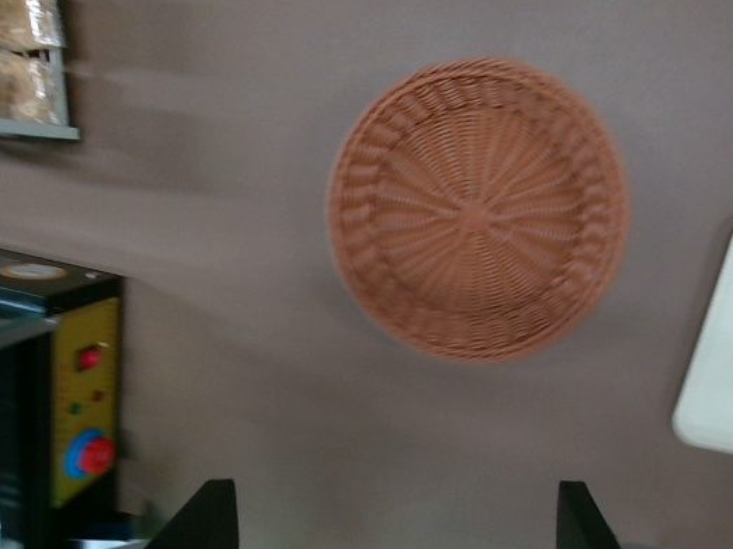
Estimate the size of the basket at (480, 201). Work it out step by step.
Physical span: about 29.2 cm
Edges: (461, 60), (494, 360)
Span in pixels = sqrt((494 - 461)^2 + (360 - 60)^2) = 302 px
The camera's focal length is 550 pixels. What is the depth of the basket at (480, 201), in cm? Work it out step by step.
Depth = focal length * physical span / span in pixels = 550 * 29.2 / 302 = 53.2 cm
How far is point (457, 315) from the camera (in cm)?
59.6
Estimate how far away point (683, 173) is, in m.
0.55
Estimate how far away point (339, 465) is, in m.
0.68
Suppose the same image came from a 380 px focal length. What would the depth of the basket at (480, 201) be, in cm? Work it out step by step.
Depth = focal length * physical span / span in pixels = 380 * 29.2 / 302 = 36.7 cm
